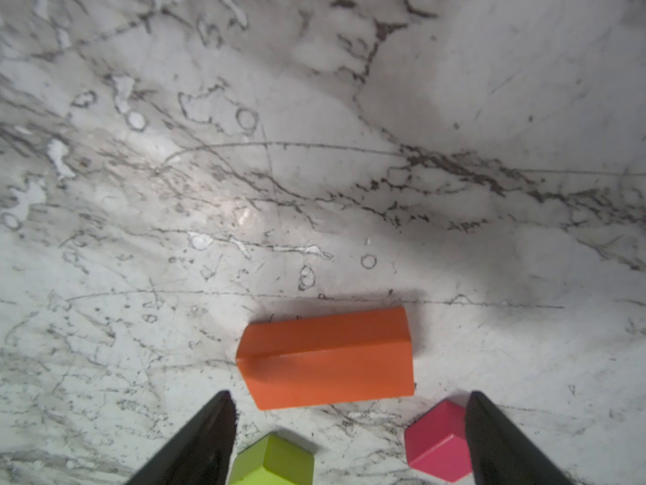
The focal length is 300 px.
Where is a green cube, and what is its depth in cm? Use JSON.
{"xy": [274, 467], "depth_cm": 14.0}
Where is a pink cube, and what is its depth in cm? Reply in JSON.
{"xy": [434, 437], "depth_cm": 13.1}
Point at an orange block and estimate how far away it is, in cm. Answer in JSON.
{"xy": [339, 358], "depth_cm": 10.1}
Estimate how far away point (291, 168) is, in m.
0.085
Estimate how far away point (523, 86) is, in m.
0.075
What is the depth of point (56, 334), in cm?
11.5
